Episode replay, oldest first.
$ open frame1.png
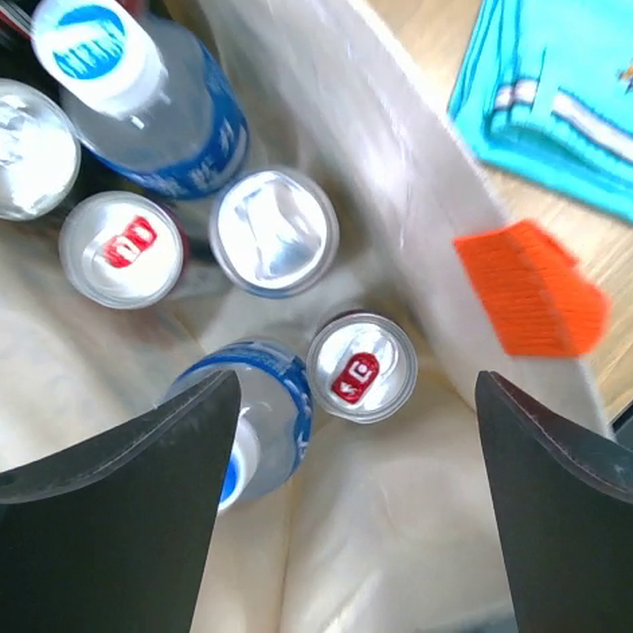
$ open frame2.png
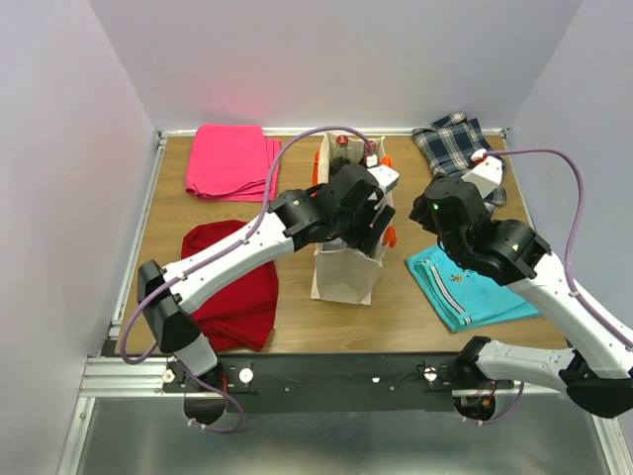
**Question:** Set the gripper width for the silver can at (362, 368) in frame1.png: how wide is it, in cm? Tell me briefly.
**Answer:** 5.1 centimeters

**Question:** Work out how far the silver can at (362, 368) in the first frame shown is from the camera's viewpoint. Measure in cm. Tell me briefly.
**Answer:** It's 24.4 centimeters away.

